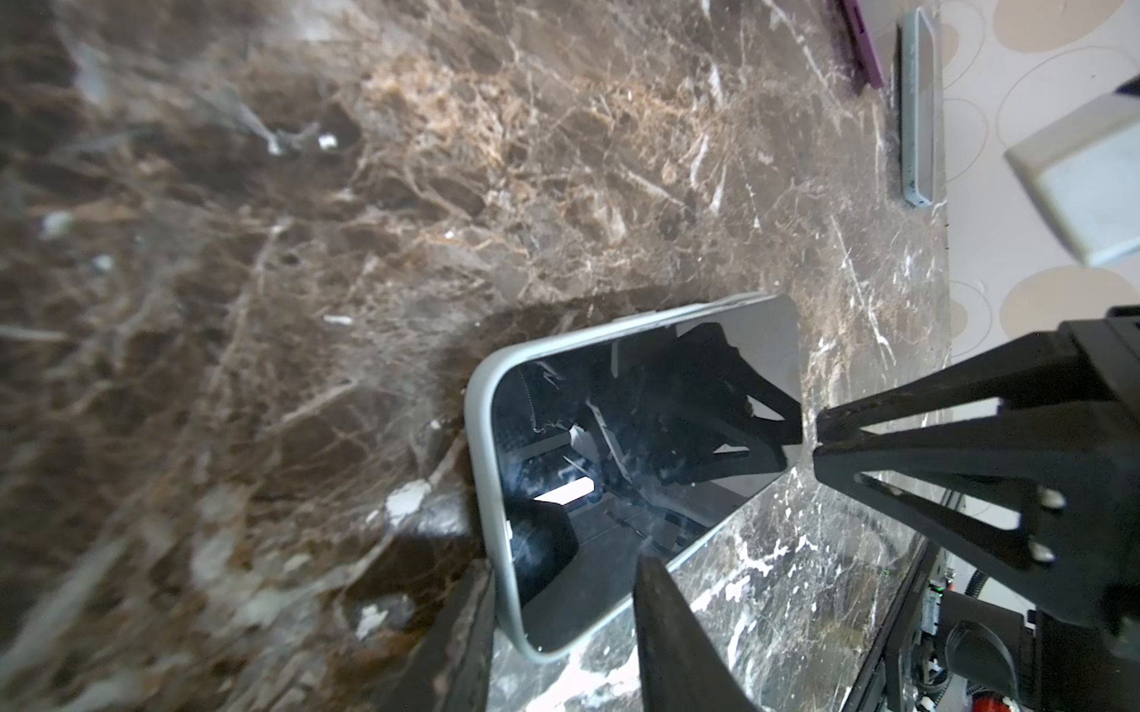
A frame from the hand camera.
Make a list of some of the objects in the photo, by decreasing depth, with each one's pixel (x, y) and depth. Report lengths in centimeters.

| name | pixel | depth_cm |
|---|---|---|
| light blue phone case | [918, 113] | 34.5 |
| purple plastic object | [869, 58] | 27.1 |

